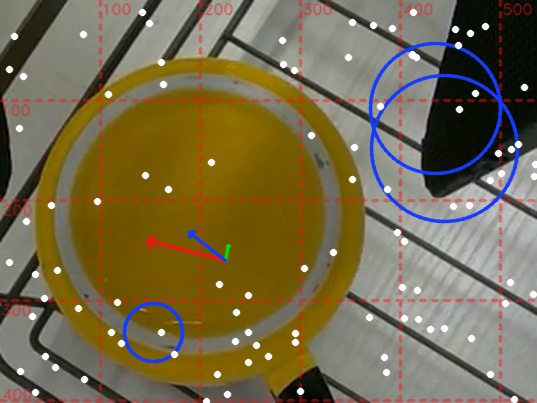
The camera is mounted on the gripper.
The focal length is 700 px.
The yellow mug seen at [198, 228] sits 169 millimetres from the camera.
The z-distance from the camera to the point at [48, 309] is 266 millimetres.
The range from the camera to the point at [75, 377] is 262 millimetres.
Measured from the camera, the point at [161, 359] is 161 millimetres away.
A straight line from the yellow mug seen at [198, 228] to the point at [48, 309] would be 124 millimetres long.
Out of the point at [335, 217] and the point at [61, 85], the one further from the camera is the point at [61, 85].
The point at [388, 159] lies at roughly 280 millimetres from the camera.
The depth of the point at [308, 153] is 172 millimetres.
